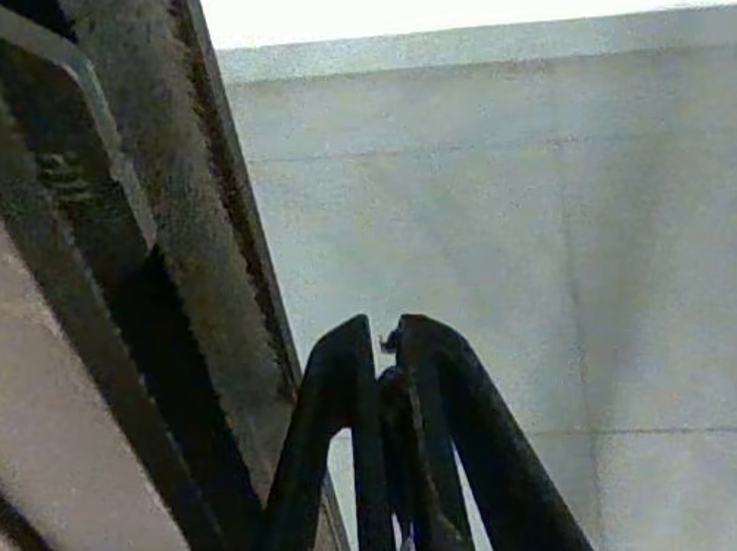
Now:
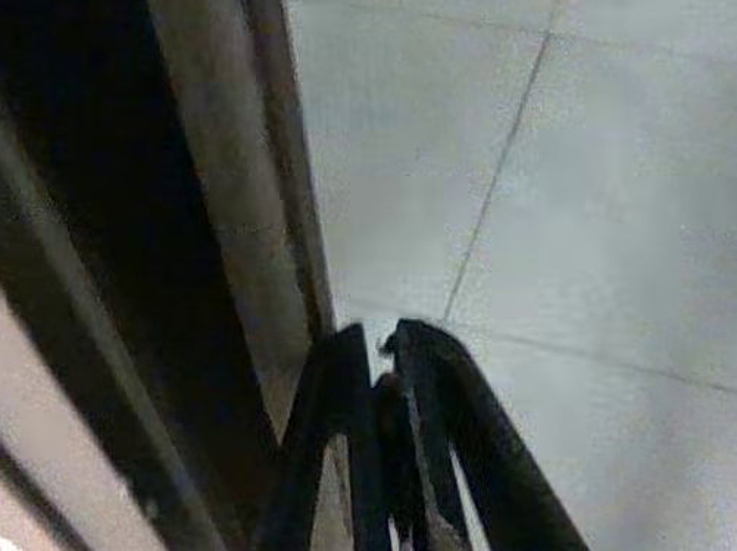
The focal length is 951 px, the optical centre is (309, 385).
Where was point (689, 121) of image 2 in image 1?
[367, 198]
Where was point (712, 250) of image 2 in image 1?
[403, 305]
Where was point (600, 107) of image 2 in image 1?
[292, 201]
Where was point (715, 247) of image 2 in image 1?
[405, 302]
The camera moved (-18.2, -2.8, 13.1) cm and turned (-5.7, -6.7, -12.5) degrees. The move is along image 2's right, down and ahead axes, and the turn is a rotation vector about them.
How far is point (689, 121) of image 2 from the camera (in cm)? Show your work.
In image 1: (367, 198)
Lens distortion: small
With the camera's turn undone = (367, 198) rotated by (5.7, 6.7, 12.5) degrees = (534, 124)
Disparity in x = 534 - 689 = -155 px
Pixels from centre = 534 - 309 = 225 px
Depth = (focal length * move right - pixels from centre * move ahead) / disparity = (951 * (-18.2) - 225 * 13.1) / (-155) = (-17308.2 - 2947.5) / (-155) = -20255.7 / (-155) = 130.7 cm
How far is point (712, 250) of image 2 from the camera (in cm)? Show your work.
In image 1: (403, 305)
Lens distortion: small
With the camera's turn undone = (403, 305) rotated by (5.7, 6.7, 12.5) degrees = (544, 242)
Disparity in x = 544 - 712 = -168 px
Pixels from centre = 544 - 309 = 235 px
Depth = (focal length * move right - pixels from centre * move ahead) / disparity = (951 * (-18.2) - 235 * 13.1) / (-168) = (-17308.2 - 3078.5) / (-168) = -20386.7 / (-168) = 121.3 cm
